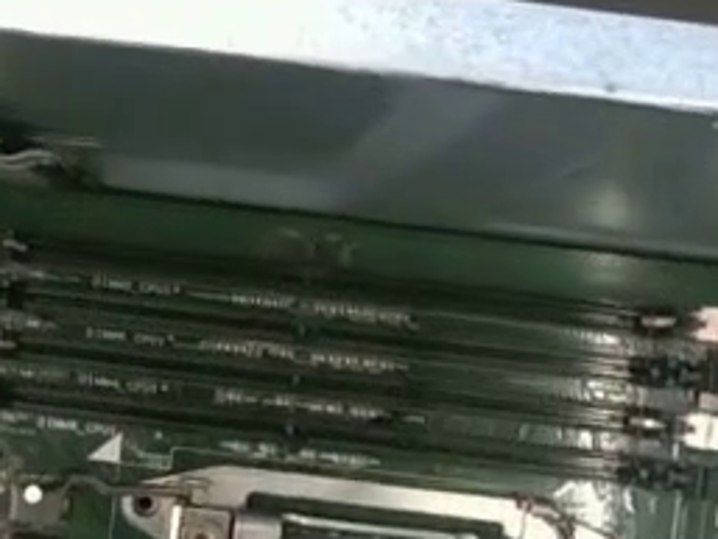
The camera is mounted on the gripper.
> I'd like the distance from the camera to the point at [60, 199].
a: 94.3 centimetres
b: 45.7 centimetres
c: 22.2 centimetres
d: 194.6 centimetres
c
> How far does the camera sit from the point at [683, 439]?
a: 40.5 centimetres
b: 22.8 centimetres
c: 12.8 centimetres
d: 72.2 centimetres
b
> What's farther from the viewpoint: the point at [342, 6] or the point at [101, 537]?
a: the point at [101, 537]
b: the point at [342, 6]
a
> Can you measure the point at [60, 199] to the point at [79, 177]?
1.2 centimetres.
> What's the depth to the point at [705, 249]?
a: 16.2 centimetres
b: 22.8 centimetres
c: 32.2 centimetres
b
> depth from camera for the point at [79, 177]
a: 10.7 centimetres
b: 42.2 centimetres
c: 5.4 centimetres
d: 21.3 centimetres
d
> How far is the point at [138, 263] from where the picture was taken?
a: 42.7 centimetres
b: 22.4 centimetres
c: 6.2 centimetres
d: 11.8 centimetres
b
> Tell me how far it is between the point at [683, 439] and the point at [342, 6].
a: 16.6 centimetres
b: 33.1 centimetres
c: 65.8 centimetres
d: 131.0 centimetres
a
